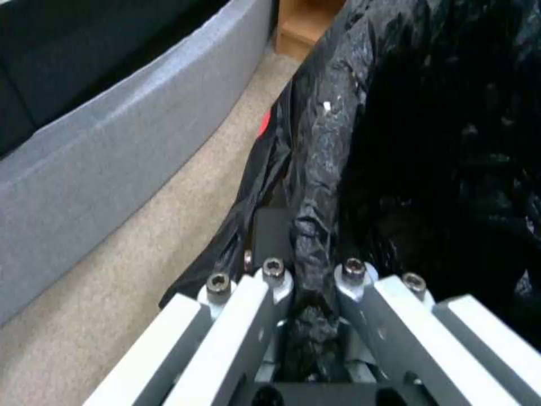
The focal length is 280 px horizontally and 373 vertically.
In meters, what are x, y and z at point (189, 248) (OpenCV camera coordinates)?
(-0.153, 0.066, 0.523)

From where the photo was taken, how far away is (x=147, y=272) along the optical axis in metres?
0.491

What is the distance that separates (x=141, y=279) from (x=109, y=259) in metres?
0.069

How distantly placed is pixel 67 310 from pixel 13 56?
290mm

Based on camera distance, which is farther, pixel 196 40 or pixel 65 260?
pixel 196 40

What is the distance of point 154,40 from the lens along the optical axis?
0.489 metres

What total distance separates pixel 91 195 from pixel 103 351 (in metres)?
0.186

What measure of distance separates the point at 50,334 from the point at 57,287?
0.060 metres

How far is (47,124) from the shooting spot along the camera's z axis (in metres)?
0.387

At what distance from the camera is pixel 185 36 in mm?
547

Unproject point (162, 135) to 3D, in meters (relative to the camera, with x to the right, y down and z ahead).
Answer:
(-0.208, -0.097, 0.529)

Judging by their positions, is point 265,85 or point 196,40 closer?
point 196,40

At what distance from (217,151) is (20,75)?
37.0 cm

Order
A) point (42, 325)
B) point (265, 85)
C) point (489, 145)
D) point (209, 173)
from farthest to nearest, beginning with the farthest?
point (265, 85)
point (209, 173)
point (42, 325)
point (489, 145)

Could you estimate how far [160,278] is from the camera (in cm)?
48.9

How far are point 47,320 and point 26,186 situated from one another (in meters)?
0.173

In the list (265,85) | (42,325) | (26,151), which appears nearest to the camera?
(26,151)

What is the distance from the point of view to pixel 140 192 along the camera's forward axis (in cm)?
53.5

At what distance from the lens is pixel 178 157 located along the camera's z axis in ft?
1.942

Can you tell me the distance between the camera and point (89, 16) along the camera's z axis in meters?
0.379

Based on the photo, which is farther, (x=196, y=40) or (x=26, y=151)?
(x=196, y=40)

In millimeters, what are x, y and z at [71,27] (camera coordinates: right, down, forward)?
(-266, -175, 364)

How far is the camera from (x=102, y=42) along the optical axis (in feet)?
1.342
